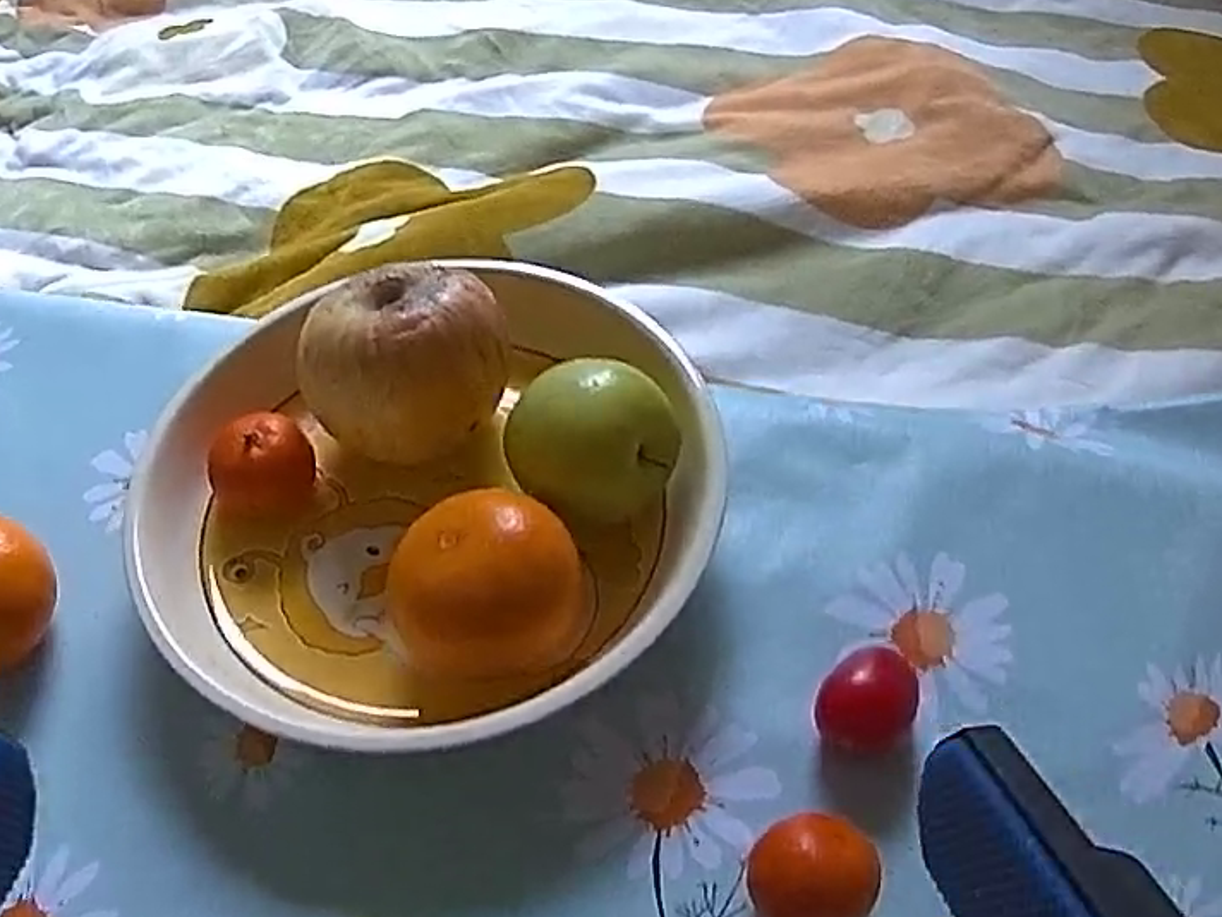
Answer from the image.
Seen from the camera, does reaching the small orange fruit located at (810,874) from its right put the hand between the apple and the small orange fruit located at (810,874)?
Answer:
no
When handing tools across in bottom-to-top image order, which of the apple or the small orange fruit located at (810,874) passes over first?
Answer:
the small orange fruit
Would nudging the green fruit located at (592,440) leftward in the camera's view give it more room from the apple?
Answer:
no
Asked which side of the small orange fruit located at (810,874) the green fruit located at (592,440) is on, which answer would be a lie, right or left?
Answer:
right
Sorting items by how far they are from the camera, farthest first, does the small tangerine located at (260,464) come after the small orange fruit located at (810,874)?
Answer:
no
